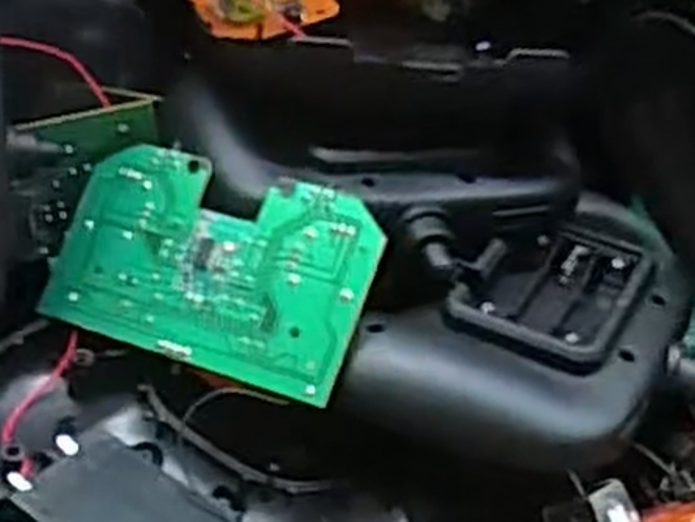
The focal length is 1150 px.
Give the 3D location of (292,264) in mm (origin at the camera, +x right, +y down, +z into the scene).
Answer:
(-14, 1, 301)

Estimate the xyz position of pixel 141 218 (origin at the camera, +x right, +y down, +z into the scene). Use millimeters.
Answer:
(-57, -12, 318)

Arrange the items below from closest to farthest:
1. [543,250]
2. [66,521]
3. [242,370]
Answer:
1. [66,521]
2. [242,370]
3. [543,250]

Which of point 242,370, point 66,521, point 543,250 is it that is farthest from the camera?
point 543,250

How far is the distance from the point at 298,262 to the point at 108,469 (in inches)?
2.86

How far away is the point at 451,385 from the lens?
295 millimetres

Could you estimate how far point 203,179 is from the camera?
319mm

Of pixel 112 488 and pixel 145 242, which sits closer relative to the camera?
pixel 112 488

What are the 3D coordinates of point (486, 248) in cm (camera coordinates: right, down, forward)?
(3.9, -0.3, 32.8)

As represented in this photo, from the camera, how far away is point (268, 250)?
12.01 inches

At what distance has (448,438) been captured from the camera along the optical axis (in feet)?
0.97

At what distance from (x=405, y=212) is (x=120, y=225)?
79mm

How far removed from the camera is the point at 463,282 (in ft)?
1.04

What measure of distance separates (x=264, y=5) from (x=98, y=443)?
13.6cm

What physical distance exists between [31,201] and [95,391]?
0.06 m

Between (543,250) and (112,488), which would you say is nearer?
(112,488)

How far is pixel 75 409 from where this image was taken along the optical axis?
315mm

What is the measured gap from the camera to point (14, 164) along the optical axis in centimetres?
31.8

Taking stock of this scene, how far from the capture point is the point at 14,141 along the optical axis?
1.041 feet

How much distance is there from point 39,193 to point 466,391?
0.14 m

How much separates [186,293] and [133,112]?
0.216 ft

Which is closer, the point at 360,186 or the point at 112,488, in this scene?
the point at 112,488

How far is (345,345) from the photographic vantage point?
29.1cm
